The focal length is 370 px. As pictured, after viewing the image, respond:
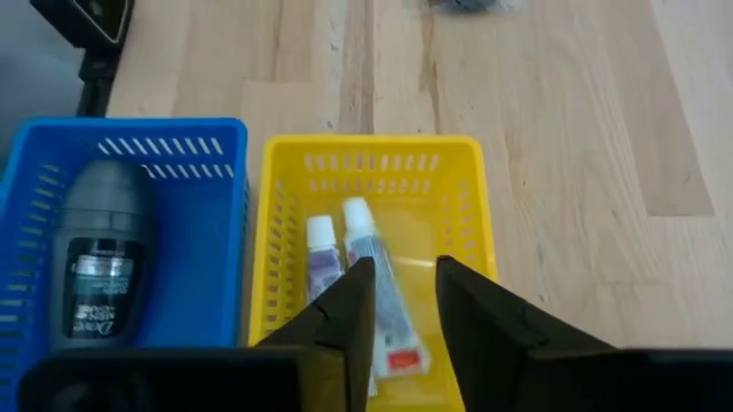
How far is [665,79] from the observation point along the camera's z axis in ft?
0.935

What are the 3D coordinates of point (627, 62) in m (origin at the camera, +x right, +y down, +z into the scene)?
(0.202, -0.116, 0.288)

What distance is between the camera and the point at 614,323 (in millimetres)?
225

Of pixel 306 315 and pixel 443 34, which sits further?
pixel 443 34

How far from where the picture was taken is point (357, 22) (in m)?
0.287

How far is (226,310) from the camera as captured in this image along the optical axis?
16.2 centimetres

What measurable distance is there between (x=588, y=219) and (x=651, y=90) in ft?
0.409

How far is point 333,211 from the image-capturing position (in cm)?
23.4

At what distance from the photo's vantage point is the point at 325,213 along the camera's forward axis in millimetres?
233

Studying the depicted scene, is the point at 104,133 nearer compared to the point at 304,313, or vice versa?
the point at 304,313

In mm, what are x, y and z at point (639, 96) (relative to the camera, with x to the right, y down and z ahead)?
(205, -86, 279)

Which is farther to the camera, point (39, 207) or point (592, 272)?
point (592, 272)

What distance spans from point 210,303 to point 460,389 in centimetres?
17.3

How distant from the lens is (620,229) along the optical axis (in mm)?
244

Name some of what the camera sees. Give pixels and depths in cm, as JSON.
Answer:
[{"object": "slotted yellow plastic basket", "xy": [369, 160], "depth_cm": 20.4}]

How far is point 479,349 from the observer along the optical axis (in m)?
0.075

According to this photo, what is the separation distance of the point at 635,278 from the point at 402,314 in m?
0.154

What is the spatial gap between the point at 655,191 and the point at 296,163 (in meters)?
0.244
